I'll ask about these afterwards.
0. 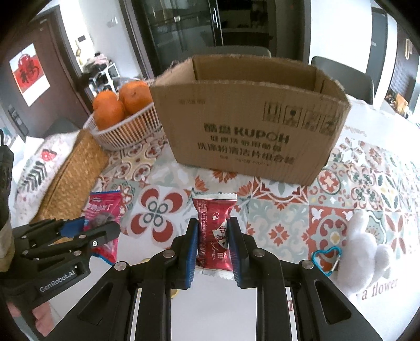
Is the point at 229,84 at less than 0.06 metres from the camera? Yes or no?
no
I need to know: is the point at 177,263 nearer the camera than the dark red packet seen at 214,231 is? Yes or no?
yes
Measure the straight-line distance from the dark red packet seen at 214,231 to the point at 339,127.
0.163 metres
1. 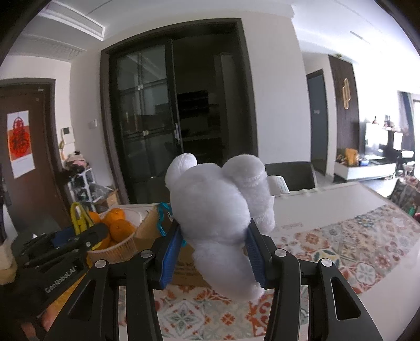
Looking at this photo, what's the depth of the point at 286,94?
1.283 metres
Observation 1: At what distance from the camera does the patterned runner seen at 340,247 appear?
0.338 metres
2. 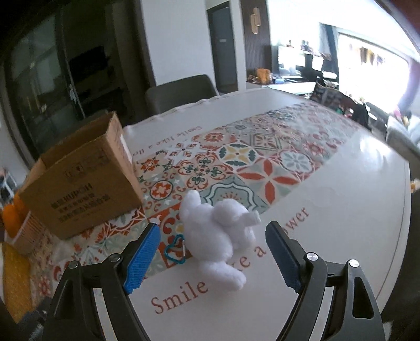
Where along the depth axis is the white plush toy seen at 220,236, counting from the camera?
0.176 metres
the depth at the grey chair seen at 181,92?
0.698 metres
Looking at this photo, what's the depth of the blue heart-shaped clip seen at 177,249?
0.219 metres
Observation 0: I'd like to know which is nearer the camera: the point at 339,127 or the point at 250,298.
the point at 339,127
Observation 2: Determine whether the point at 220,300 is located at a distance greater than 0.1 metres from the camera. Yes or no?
yes
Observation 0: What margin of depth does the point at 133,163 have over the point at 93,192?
0.155 metres
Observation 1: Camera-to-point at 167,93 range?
1.401 metres
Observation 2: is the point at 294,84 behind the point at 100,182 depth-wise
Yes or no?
yes
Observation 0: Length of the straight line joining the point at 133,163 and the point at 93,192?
0.165 metres
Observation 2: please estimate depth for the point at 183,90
0.701 metres
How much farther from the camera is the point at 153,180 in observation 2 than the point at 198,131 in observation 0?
0.126 metres
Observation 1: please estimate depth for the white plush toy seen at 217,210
0.101 metres
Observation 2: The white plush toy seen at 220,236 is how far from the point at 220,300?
0.088 metres
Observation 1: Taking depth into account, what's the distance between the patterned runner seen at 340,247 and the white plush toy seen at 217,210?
0.483 metres
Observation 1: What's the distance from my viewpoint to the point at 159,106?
1.447 metres
